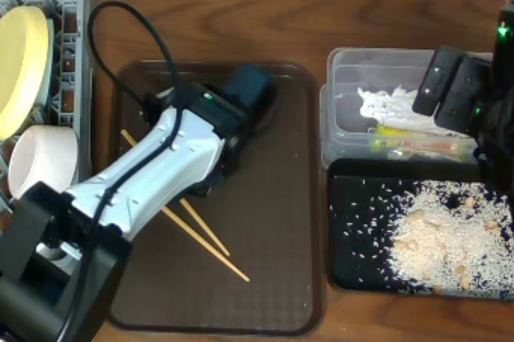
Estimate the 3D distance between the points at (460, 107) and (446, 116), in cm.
1.4
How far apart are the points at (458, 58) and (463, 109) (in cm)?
4.8
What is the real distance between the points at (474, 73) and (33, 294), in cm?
43.1
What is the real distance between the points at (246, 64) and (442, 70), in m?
0.195
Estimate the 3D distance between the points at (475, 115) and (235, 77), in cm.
24.2
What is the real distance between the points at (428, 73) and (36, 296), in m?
0.415
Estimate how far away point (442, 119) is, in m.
0.640
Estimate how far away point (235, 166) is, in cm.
84.2
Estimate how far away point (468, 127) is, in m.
0.636
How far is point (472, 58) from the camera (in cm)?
61.8
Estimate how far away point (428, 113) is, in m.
0.667
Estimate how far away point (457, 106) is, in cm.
63.2
